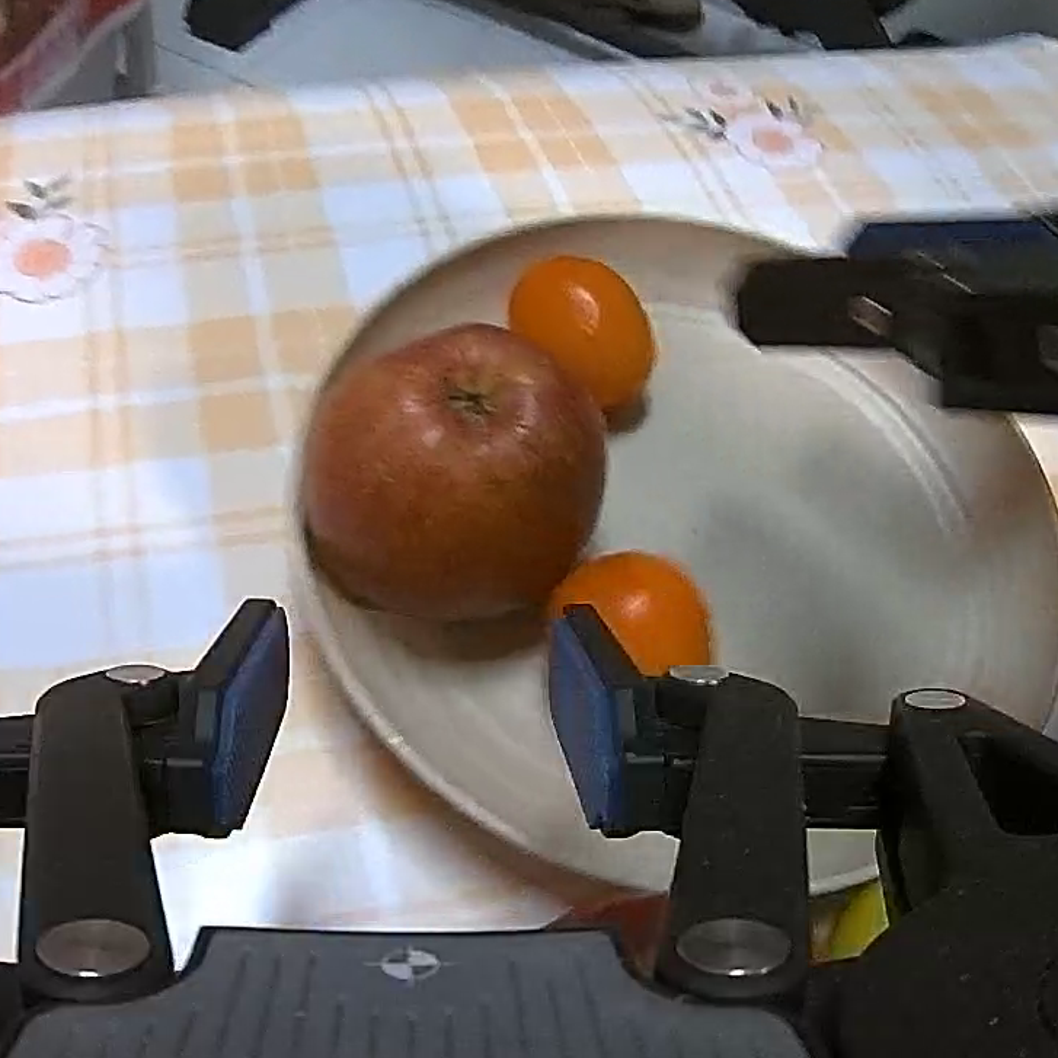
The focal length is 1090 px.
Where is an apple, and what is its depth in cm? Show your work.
Position in the image: (454, 459)
Edge pixels: (301, 472), (604, 472)
Apparent size = 604 - 301 = 303 px
Actual size ~ 6.3 cm
Depth = focal length * actual size / apparent size = 1090 * 6.3 / 303 = 22.7 cm
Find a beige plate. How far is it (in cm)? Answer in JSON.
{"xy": [875, 543], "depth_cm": 26.9}
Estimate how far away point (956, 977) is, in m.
0.05
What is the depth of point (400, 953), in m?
0.06
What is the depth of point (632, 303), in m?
0.28
